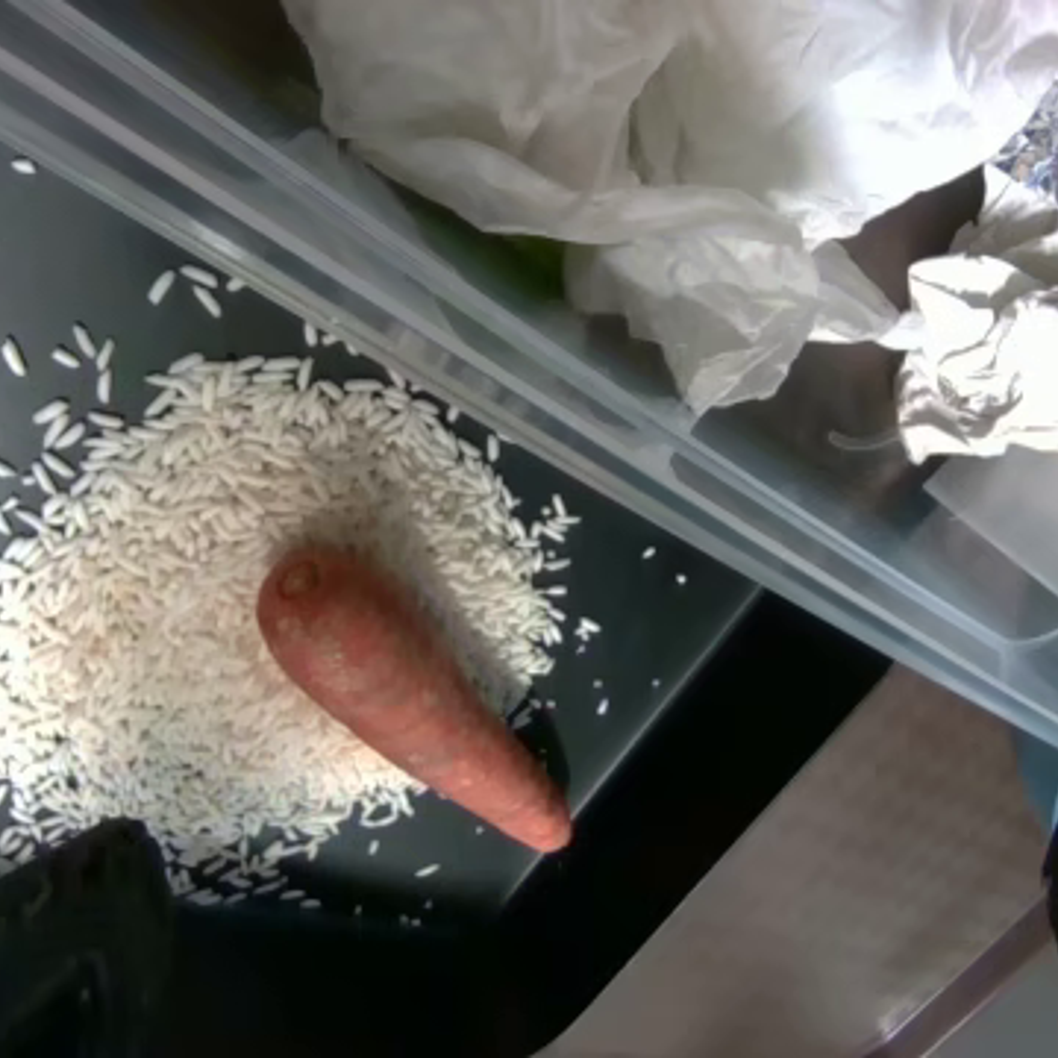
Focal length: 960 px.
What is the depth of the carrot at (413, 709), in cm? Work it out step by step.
Real span: about 2.3 cm
Endpoints: (376, 747), (457, 666)
Span in pixels = sqrt((457 - 376)^2 + (747 - 666)^2) = 115 px
Distance from the camera = focal length * real span / span in pixels = 960 * 2.3 / 115 = 19.2 cm
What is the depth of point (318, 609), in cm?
17.9
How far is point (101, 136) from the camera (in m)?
0.144
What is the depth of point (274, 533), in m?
0.193
